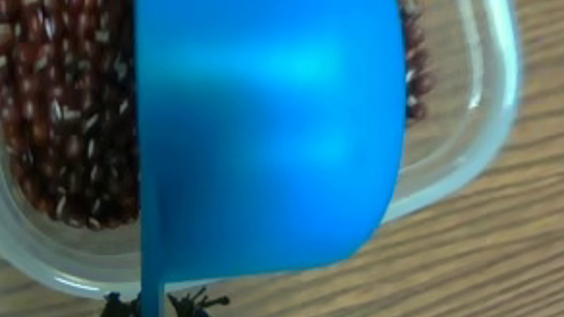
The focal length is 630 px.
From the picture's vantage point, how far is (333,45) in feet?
0.343

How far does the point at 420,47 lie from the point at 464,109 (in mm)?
28

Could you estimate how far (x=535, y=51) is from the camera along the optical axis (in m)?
0.291

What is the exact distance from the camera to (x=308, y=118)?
103 millimetres

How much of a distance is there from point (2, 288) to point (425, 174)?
0.470 ft

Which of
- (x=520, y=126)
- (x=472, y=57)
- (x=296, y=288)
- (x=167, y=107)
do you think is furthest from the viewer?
(x=520, y=126)

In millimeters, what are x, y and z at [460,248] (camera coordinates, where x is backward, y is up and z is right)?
(-280, -36, 72)

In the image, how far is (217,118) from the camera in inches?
3.86

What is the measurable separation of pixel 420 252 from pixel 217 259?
0.177m

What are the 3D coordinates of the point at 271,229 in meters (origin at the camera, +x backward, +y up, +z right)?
(-0.107, -0.012, -0.002)

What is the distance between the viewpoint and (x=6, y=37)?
0.525ft

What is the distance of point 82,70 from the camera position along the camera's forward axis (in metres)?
0.162

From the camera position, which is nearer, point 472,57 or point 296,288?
point 472,57

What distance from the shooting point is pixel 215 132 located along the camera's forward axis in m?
0.098

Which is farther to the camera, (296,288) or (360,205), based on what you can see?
(296,288)

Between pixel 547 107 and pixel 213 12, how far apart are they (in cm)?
23.2

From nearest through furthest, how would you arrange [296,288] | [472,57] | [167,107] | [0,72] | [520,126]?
[167,107], [0,72], [472,57], [296,288], [520,126]

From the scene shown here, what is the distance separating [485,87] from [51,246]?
0.130 m

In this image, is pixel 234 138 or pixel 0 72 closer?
pixel 234 138

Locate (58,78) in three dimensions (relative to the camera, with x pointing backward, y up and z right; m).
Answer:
(-0.161, 0.021, -0.060)

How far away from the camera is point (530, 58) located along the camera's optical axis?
0.290m

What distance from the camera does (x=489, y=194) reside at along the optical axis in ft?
0.932
